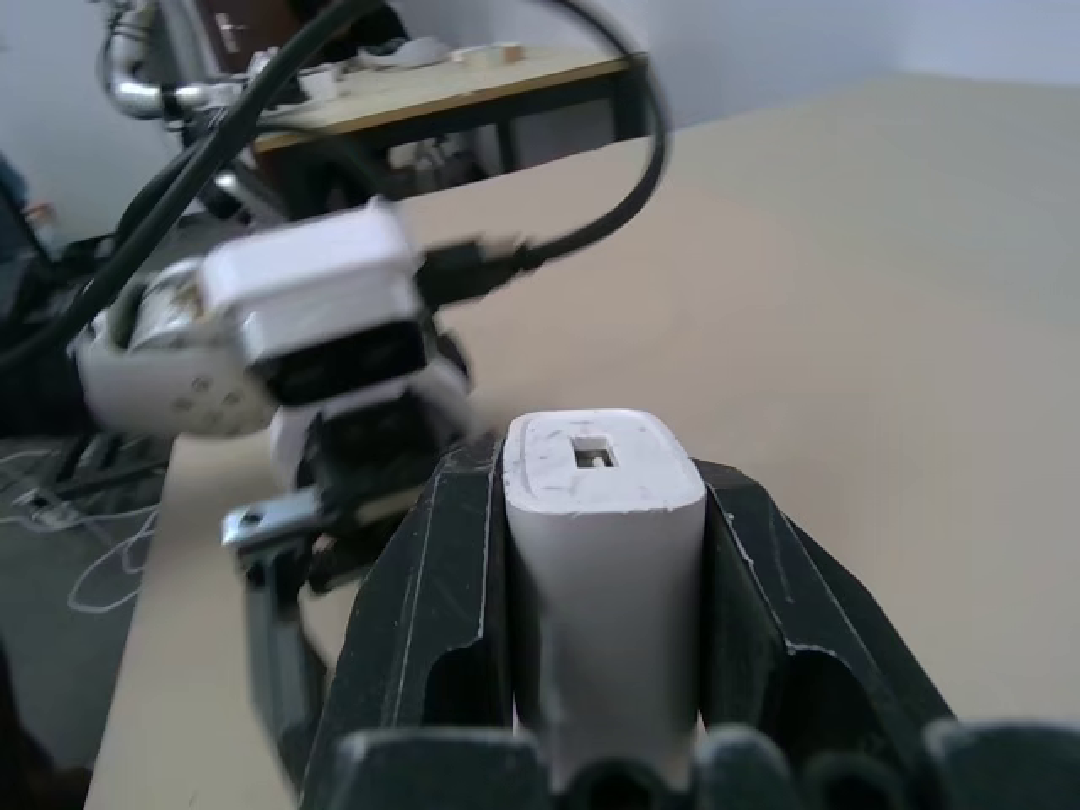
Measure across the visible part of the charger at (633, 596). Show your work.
True size ≈ 1.8 cm
Edge pixels: (535, 596), (697, 596)
Apparent size = 697 − 535 = 162 px
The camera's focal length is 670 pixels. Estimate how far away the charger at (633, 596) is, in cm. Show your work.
Depth = focal length × true size / apparent size = 670 × 1.8 / 162 = 7.4 cm
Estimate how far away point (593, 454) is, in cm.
8.4
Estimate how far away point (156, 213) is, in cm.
16.5
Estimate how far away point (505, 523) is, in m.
0.073
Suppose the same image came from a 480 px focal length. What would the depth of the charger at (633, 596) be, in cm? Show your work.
Depth = focal length × true size / apparent size = 480 × 1.8 / 162 = 5.3 cm
